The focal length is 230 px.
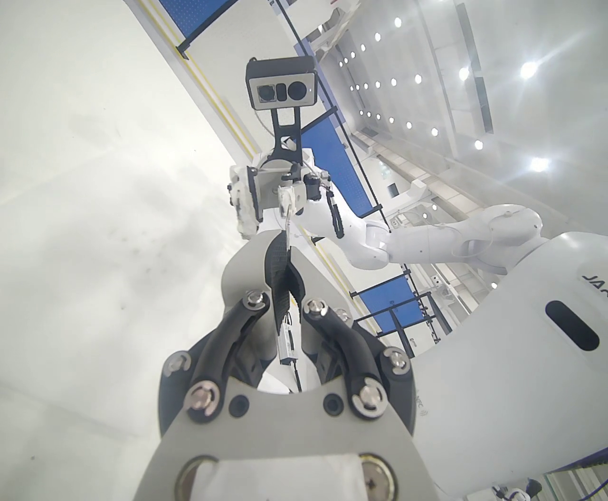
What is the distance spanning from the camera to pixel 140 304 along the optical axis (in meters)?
0.235

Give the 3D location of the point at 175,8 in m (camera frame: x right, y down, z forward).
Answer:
(-1.170, -2.366, 2.001)

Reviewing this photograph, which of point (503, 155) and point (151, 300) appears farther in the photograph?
point (503, 155)

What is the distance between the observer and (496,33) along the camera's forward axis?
3851mm

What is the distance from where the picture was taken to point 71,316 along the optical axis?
176 mm

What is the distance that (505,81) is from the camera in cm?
409.2

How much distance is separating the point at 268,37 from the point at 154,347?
2.950 meters

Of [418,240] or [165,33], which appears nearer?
[418,240]

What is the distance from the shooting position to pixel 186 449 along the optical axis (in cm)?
5.5

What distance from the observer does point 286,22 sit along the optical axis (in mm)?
2111

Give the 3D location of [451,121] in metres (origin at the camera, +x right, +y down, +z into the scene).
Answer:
(3.928, -3.240, 5.476)

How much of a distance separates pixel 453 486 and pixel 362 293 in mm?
4454

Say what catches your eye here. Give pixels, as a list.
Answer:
- key [288, 227]

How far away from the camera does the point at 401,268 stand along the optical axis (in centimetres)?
410.7

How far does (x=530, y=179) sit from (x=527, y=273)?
18.191ft

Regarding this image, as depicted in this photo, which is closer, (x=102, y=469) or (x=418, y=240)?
(x=102, y=469)

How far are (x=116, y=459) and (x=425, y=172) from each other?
8.468 m

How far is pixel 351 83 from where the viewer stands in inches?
303.52
